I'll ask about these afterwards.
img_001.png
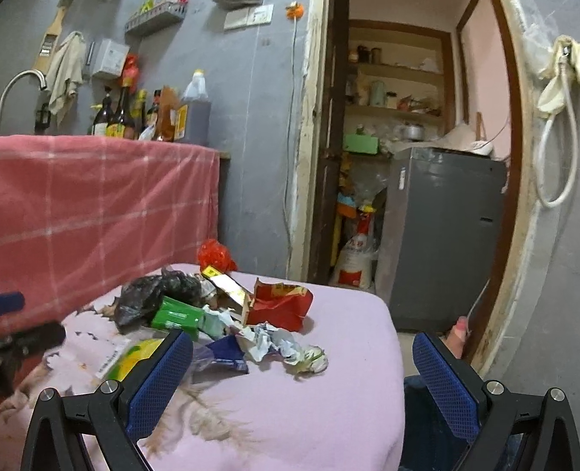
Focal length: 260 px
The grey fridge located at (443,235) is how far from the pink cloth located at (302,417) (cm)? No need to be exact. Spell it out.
one hundred three centimetres
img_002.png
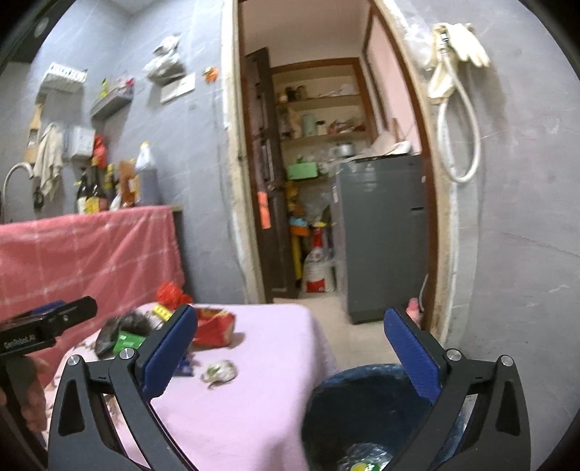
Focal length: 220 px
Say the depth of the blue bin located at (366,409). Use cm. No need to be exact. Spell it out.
thirty-four centimetres
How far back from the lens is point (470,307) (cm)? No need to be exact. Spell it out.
sixty-one centimetres
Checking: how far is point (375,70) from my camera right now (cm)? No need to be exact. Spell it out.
one hundred thirty-four centimetres
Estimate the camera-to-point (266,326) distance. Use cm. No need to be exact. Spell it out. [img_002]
thirty-seven centimetres
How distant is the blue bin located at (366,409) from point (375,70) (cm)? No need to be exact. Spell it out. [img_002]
two hundred eleven centimetres
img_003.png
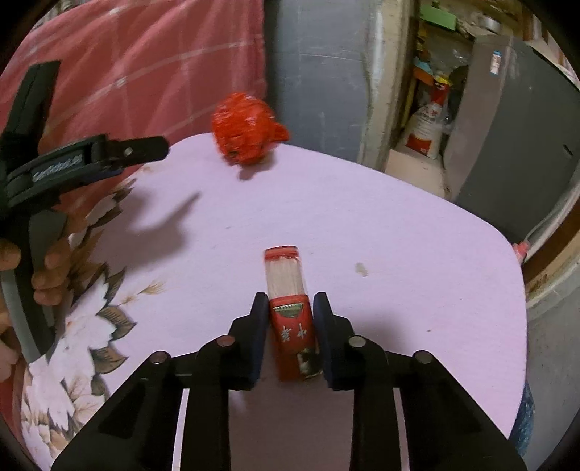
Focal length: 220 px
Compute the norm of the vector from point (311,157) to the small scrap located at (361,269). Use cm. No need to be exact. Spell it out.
thirteen centimetres
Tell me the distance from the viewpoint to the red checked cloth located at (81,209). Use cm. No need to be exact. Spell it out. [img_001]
thirty-one centimetres
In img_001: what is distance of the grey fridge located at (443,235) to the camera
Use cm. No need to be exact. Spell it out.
ninety-seven centimetres
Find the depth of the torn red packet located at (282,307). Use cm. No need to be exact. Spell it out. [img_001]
thirty-one centimetres
